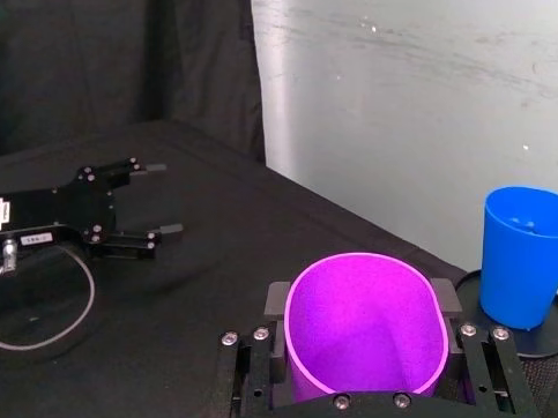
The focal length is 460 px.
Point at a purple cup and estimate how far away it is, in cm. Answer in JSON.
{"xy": [365, 331], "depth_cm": 16.7}
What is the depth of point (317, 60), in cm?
98.5
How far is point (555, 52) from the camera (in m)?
0.647
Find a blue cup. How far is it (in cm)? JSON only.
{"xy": [532, 258], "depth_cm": 27.4}
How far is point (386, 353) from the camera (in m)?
0.166
